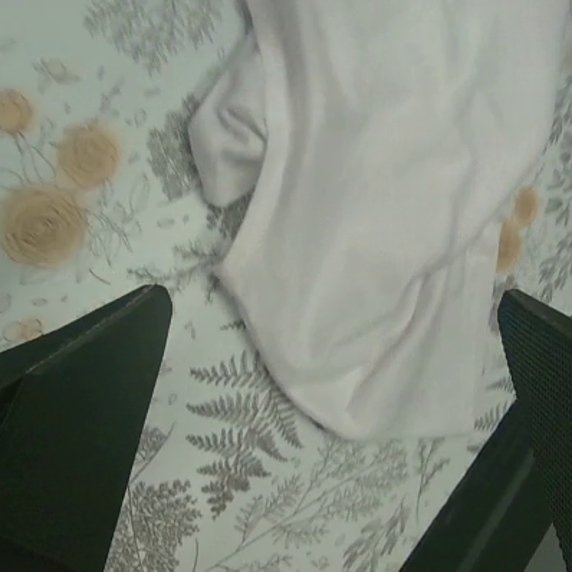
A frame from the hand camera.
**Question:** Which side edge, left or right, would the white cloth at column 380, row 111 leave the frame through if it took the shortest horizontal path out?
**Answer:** Right

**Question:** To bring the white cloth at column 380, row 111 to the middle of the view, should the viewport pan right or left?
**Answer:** Right

